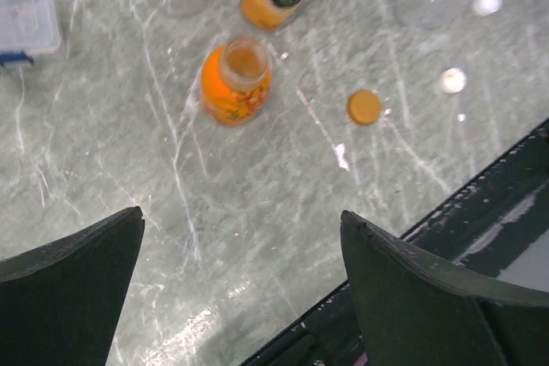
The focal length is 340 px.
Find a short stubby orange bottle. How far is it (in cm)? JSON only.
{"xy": [235, 73], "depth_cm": 26.6}
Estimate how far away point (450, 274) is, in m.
0.08
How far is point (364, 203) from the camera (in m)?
0.40
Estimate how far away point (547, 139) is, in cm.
46.1
